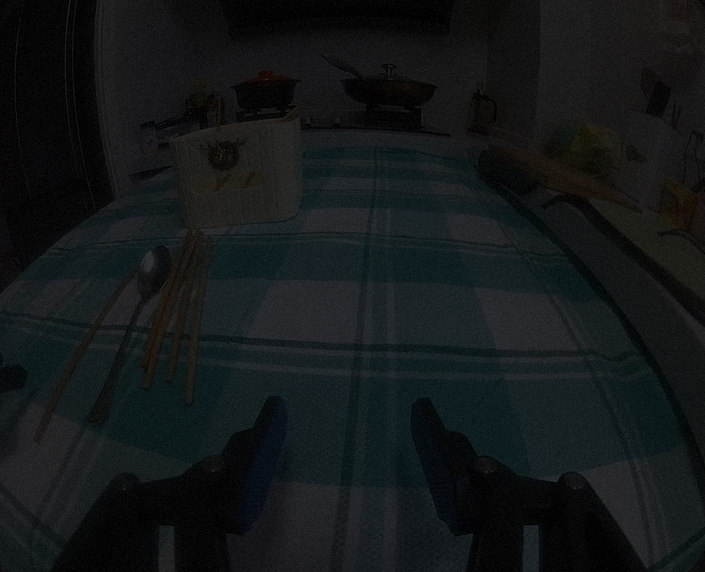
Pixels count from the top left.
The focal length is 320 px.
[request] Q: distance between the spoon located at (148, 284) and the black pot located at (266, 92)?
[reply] 89.3 centimetres.
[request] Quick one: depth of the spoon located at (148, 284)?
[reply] 24.6 centimetres.
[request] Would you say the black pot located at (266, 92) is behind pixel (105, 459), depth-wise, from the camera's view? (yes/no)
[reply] Yes.
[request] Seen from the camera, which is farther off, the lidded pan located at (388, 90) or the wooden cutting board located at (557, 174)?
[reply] The lidded pan.
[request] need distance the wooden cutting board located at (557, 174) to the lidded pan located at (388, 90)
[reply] 61.4 centimetres.
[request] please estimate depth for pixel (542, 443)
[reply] 13.4 centimetres.
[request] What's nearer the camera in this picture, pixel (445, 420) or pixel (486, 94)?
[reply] Pixel (445, 420).
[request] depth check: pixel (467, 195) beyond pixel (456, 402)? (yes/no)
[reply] Yes.
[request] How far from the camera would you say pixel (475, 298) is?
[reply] 24.8 centimetres.
